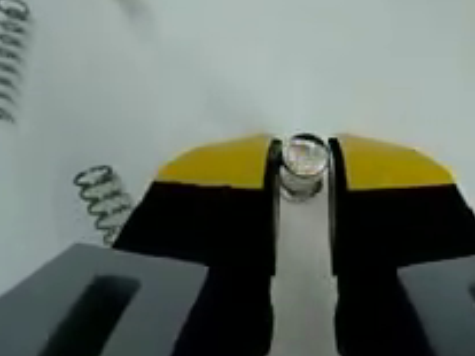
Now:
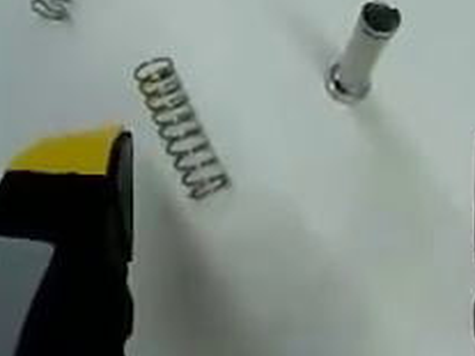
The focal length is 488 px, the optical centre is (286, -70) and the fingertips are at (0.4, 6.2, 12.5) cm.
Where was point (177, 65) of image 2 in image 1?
[116, 170]
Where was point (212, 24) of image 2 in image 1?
[152, 118]
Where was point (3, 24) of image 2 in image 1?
out of view
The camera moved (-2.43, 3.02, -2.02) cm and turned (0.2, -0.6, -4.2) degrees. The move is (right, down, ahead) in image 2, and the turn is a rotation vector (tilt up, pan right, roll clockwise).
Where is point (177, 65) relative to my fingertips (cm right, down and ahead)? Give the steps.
Same point in image 1: (116, 170)
Lens distortion: too large to triangulate
Depth by eye ≈ 17.6 cm
Right of the camera ≈ -4.1 cm
Down from the camera ≈ 5.1 cm
Offset = (right, down, depth) − fingertips = (-4.1, 5.1, 17.6) − (0.4, 6.2, 12.5) = (-4.5, -1.1, 5.1) cm
Between the fingers? no
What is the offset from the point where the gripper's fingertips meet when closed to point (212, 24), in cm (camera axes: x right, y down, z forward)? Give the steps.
Same point in image 1: (152, 118)
Lens distortion: too large to triangulate
Depth by eye ≈ 18.7 cm
Right of the camera = (x − centre x) × depth / focal length = (212 − 286) × 18.7 / 488 = -2.8 cm
Down from the camera = (y − centre y) × depth / focal length = (24 − (-70)) × 18.7 / 488 = 3.6 cm
Offset = (right, down, depth) − fingertips = (-2.8, 3.6, 18.7) − (0.4, 6.2, 12.5) = (-3.2, -2.6, 6.2) cm
Between the fingers? no
